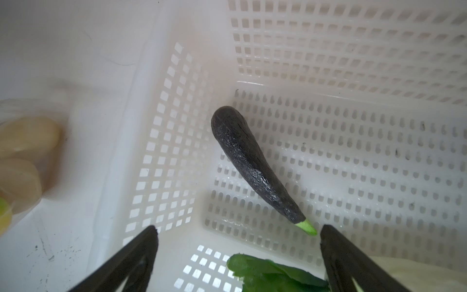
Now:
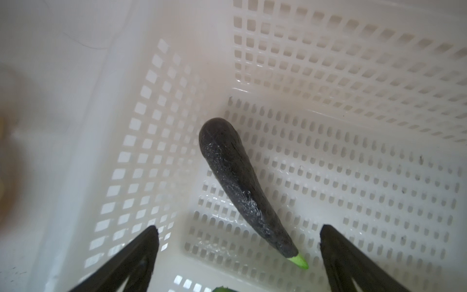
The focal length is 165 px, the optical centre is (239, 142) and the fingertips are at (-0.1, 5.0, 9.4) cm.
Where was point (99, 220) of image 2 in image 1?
[134, 195]
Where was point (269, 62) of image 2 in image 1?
[267, 53]
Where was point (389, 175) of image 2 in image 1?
[392, 144]
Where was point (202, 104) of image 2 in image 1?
[212, 97]
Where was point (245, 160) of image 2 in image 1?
[251, 138]
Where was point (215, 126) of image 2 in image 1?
[224, 111]
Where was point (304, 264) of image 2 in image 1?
[312, 230]
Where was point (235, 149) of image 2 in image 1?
[241, 128]
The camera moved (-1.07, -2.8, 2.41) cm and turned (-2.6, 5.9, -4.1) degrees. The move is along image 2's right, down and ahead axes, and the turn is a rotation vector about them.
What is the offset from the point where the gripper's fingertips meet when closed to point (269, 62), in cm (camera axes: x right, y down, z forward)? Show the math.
Same point in image 1: (267, 53)
Lens distortion: small
Without the rotation = (267, 53) rotated by (2.6, -5.9, 4.1) degrees = (257, 46)
Shift in y = 46 - 62 = -16 px
Pixels from centre = 46 - 142 = -96 px
Depth = (focal length · move down - pixels from centre · move ahead) / shift = (165 · (-2.8) - (-96) · 2.41) / (-16) = (-462 - (-231.36)) / (-16) = -230.64 / (-16) = 14.4 cm
Right of the camera ≈ 2.7 cm
Down from the camera ≈ -6.5 cm
Offset = (right, down, depth) - fingertips = (2.7, -6.5, 14.4) - (-0.1, 5.0, 9.4) = (2.8, -11.5, 5.0) cm
Would the fingertips close on that exact spot? no
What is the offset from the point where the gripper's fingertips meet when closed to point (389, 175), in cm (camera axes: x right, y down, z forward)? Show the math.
Same point in image 1: (392, 144)
Lens distortion: small
Without the rotation = (392, 144) rotated by (2.6, -5.9, 4.1) degrees = (363, 146)
Shift in y = 146 - 175 = -29 px
Pixels from centre = 146 - 142 = 4 px
Depth = (focal length · move down - pixels from centre · move ahead) / shift = (165 · (-2.8) - 4 · 2.41) / (-29) = (-462 - 9.64) / (-29) = -471.64 / (-29) = 16.3 cm
Right of the camera ≈ 14.9 cm
Down from the camera ≈ 3.1 cm
Offset = (right, down, depth) - fingertips = (14.9, 3.1, 16.3) - (-0.1, 5.0, 9.4) = (15.0, -1.9, 6.9) cm
Would the fingertips close on that exact spot? no
